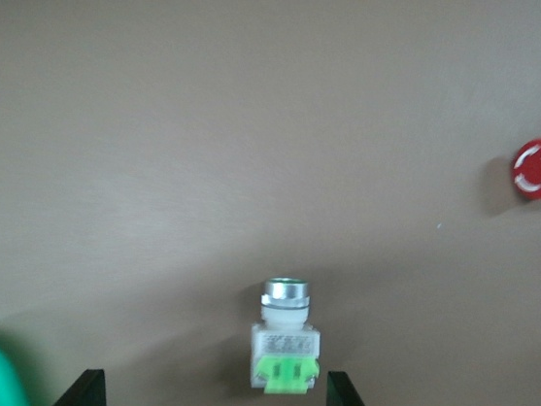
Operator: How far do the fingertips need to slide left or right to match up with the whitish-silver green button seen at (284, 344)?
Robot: 3.4cm to the right
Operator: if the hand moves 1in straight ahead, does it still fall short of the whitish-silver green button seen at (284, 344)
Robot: yes
